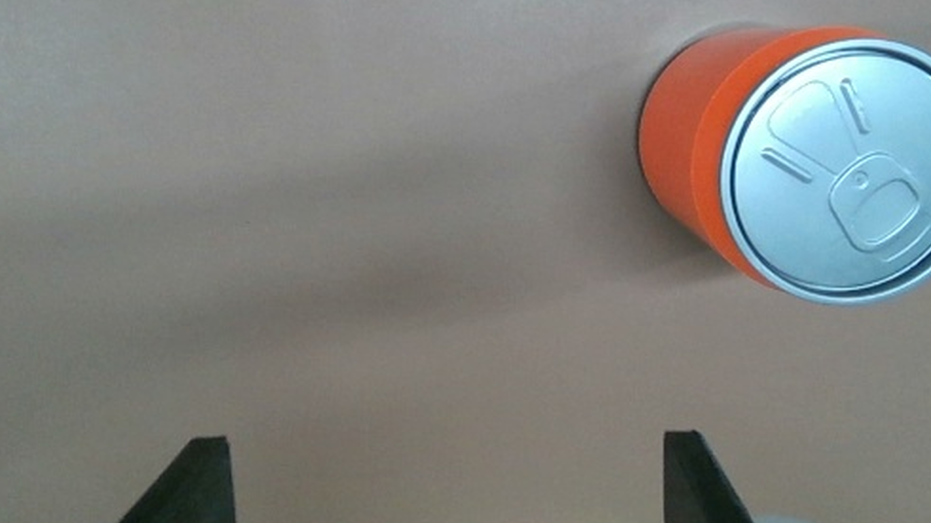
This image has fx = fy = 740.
Question: need to line up on the grey lid at (857,156), how much each way
Answer in a sentence.
Answer: To point right at the grey lid at (857,156), I need to shift 233mm to the right and 40mm up.

Question: How far ahead along the tool axis is the grey lid at (857,156) from the TCP? Answer in a sentence.
Answer: Looking down the gripper's axis, the fingertips are behind the grey lid at (857,156) by 286mm.

